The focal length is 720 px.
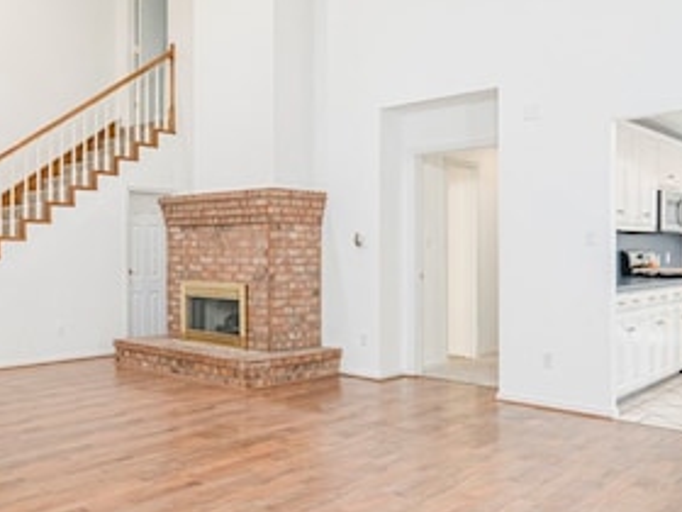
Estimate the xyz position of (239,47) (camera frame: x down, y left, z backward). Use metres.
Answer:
(-2.05, 1.02, -6.91)

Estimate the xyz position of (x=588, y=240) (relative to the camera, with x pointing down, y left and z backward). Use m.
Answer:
(-0.12, -1.73, -5.52)

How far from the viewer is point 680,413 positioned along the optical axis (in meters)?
5.62

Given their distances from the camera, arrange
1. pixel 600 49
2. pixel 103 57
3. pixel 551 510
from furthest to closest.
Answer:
pixel 103 57 → pixel 600 49 → pixel 551 510

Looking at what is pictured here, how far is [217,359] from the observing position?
622cm

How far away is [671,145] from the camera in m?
7.46

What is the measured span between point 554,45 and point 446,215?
246 cm

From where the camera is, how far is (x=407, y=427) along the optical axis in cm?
490

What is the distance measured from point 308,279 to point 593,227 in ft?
8.45

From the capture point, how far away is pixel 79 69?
867cm

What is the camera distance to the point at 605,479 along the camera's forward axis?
4.00 metres

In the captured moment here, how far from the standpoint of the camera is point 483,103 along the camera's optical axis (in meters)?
6.45

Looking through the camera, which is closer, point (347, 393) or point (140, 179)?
point (347, 393)

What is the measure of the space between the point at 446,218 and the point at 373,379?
1994 mm

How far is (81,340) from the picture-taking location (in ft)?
23.9

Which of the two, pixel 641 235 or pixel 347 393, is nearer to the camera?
pixel 347 393

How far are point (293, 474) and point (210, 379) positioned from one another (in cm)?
267

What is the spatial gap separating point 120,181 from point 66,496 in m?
4.86

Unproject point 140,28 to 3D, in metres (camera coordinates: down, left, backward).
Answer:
(-3.02, 2.69, -9.12)

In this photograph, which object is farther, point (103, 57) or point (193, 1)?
point (103, 57)

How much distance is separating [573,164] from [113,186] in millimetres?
4634

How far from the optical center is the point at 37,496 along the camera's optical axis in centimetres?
331

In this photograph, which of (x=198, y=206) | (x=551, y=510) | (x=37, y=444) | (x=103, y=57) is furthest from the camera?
(x=103, y=57)
